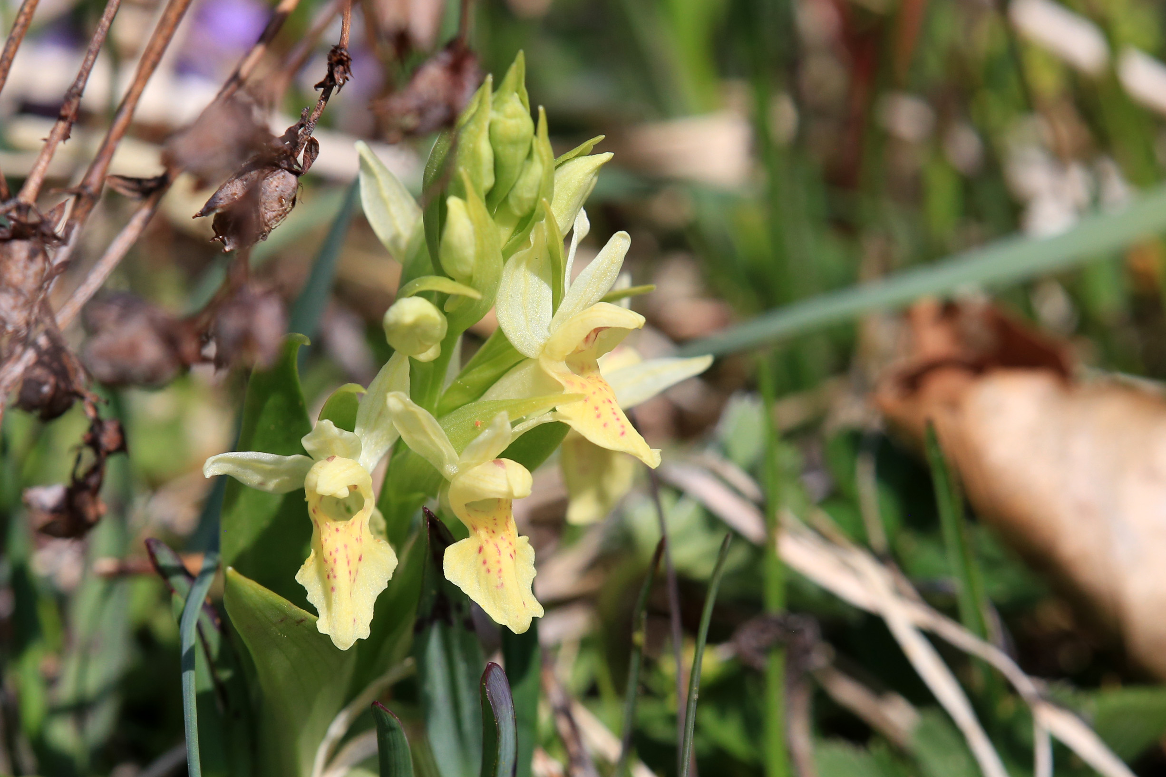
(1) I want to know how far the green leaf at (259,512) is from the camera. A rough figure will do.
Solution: 11 centimetres
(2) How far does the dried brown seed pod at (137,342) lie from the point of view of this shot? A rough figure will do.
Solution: 10 centimetres
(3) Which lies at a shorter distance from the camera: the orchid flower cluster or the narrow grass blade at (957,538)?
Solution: the orchid flower cluster
